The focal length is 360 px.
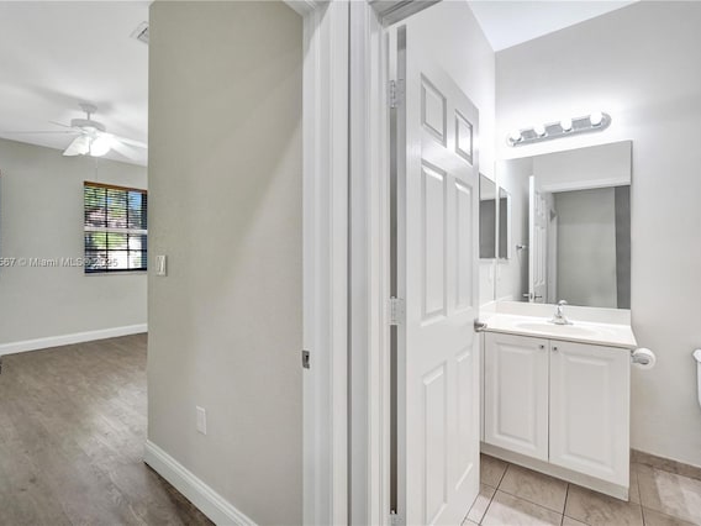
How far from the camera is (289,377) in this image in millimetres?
1290

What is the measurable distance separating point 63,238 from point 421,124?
17.5ft

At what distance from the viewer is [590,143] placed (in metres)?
2.43

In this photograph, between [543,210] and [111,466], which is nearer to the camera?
[111,466]

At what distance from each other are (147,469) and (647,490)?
2.72 metres

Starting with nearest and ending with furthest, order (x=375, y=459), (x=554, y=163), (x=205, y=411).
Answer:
(x=375, y=459) < (x=205, y=411) < (x=554, y=163)

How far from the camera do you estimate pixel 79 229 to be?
4916mm

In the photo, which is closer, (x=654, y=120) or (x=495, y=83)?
(x=654, y=120)

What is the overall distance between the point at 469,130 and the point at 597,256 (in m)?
1.41

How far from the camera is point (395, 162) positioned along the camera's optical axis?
123 cm

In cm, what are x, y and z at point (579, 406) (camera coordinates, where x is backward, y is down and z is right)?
(-189, 75, 120)

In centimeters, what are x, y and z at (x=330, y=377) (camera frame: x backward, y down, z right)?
(-110, 35, -6)

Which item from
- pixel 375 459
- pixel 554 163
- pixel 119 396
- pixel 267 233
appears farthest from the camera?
pixel 119 396

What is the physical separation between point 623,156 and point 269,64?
224 cm

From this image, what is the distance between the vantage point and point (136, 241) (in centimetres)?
560

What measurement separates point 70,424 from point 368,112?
3069mm

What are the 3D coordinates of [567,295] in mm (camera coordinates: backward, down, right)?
(-2487, 226, 1496)

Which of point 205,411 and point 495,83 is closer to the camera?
point 205,411

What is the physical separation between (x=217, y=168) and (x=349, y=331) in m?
0.99

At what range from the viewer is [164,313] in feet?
6.48

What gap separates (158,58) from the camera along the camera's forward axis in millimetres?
2011

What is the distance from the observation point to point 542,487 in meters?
1.95

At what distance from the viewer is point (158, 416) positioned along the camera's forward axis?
6.64 feet
